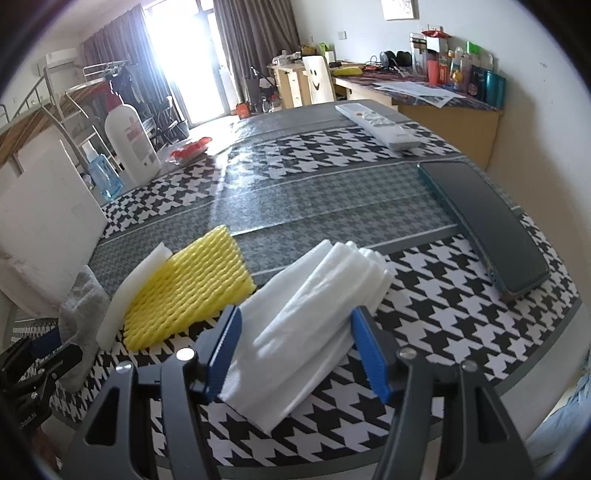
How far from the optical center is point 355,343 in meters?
0.108

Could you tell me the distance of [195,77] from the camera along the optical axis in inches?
100.22

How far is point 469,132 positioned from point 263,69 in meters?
3.266

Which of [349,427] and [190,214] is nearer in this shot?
[349,427]

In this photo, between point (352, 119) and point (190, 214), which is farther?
point (352, 119)

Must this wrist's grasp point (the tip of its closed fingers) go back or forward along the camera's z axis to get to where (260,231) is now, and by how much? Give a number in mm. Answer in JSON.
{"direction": "forward", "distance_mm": 57}

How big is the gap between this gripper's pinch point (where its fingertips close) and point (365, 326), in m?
0.045

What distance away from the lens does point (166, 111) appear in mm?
2133

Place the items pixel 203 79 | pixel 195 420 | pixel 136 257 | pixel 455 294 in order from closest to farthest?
pixel 195 420, pixel 455 294, pixel 136 257, pixel 203 79

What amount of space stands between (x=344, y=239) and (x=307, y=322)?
0.077 metres

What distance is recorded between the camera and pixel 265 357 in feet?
0.348

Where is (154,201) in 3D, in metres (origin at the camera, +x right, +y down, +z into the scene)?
(-0.192, -0.068, 0.259)

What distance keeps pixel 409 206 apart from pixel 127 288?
247 mm

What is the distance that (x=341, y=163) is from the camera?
0.235m

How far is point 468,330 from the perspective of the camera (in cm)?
10.5

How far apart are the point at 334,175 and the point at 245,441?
0.235 metres

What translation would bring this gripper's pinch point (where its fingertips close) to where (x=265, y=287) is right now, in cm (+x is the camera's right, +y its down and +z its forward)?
(-1.9, -1.5, 0.6)

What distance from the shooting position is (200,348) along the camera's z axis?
0.080 m

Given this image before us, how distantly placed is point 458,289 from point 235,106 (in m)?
3.938

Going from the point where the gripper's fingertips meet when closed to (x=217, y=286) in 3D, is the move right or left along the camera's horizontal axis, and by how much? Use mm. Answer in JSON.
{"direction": "left", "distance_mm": 52}

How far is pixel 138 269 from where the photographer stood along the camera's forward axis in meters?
0.154

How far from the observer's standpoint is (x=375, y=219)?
175mm

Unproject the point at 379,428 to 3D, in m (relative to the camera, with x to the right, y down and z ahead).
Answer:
(0.043, 0.091, 0.084)

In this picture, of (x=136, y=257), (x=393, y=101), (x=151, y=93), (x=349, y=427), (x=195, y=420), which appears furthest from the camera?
(x=151, y=93)

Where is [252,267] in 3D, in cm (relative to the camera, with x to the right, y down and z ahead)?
(-3.2, 1.2, 16.3)

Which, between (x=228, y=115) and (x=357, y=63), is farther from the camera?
(x=228, y=115)
